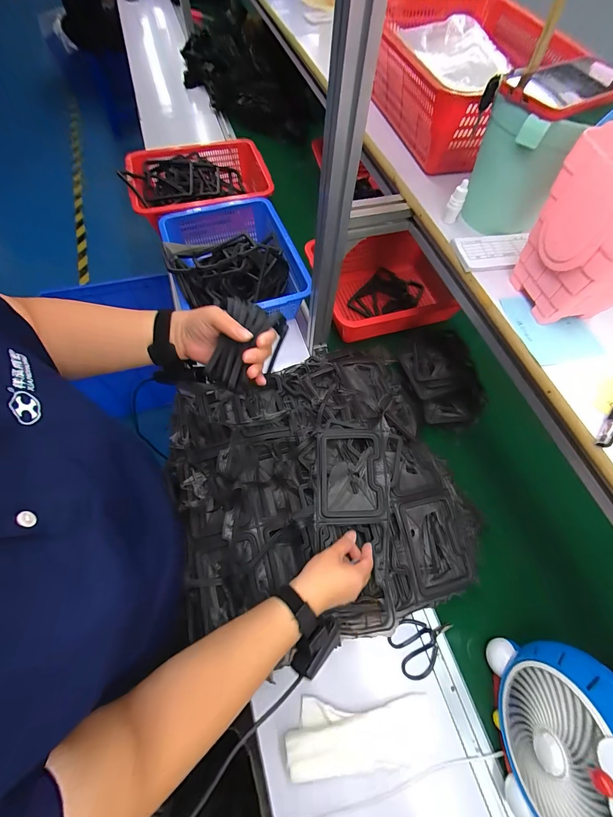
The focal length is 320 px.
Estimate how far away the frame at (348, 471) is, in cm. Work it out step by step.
Edge pixels: (351, 429), (351, 525)
Physical size: about 17.2 cm
Apparent size = 525 - 429 = 96 px
Depth = focal length * physical size / apparent size = 320 * 17.2 / 96 = 57.3 cm
